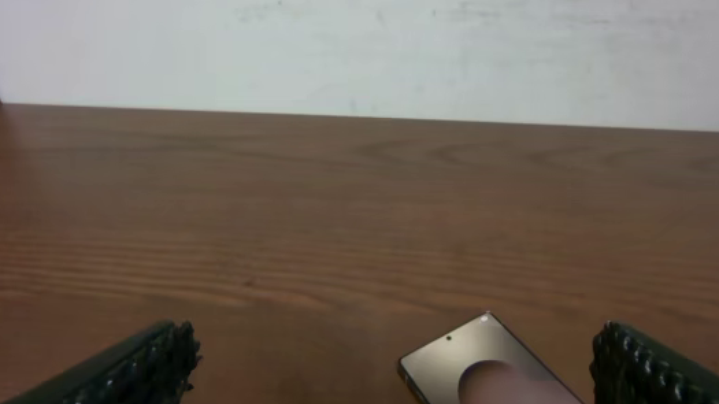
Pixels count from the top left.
forward gripper travel left to the phone ... 4.4 inches
gripper-frame in-plane fingertip move to the phone ... 2.2 inches right / 5.8 inches down
